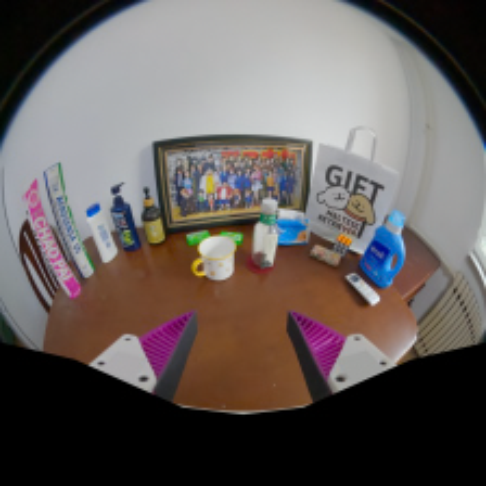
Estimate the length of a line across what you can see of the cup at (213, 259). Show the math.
Real size ≈ 11.4 cm
Opposite edges: (213, 237), (213, 278)
Size in pixels = 278 - 237 = 41 px
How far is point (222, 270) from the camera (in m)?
0.485
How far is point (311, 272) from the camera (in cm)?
54.6
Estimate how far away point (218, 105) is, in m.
0.542
